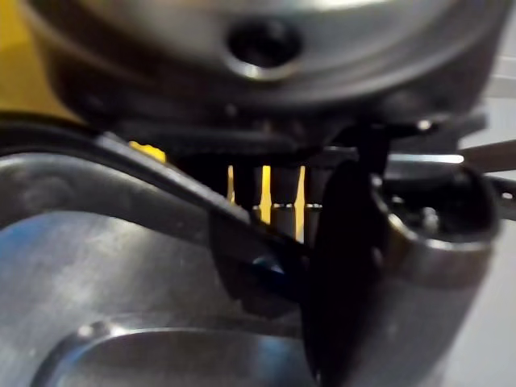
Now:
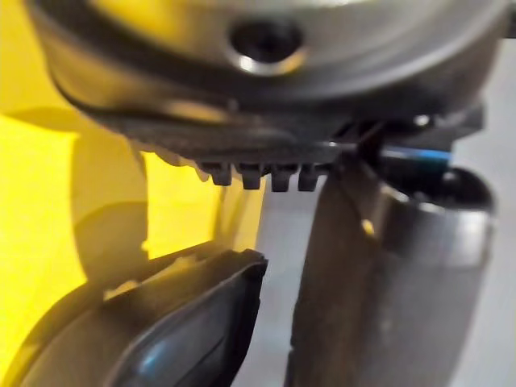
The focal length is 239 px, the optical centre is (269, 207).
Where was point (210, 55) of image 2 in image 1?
moved
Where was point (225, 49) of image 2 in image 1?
moved
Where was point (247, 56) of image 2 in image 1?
moved
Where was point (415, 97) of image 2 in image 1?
on the gripper
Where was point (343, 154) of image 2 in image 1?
on the gripper
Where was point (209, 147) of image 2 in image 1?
on the gripper
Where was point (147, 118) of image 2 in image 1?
on the gripper
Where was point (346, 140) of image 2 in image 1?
on the gripper
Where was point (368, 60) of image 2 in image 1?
moved
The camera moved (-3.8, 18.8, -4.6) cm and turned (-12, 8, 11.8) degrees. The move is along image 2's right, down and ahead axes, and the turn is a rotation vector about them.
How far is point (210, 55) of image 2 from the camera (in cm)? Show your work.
In image 1: it moved, so can't triangulate
Depth by eye ≈ 4.3 cm
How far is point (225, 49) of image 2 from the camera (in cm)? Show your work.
In image 1: it moved, so can't triangulate
Depth by eye ≈ 4.2 cm
